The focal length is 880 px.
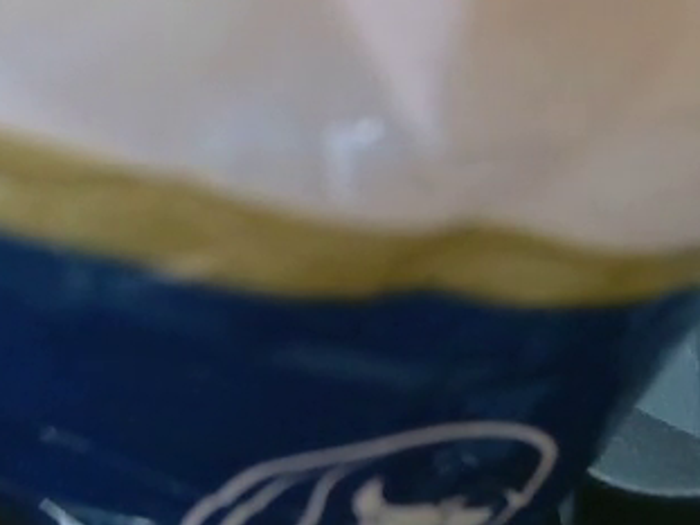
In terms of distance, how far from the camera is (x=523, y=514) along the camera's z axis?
2.58 inches

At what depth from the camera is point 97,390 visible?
0.165ft

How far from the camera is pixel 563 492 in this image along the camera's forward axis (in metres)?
0.067

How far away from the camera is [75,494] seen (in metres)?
0.056

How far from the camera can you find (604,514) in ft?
0.194

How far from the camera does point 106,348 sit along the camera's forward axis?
4.9 cm

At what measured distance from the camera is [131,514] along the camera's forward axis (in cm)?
5.6

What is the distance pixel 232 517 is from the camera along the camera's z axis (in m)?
0.057

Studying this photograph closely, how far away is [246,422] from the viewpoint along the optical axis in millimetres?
52
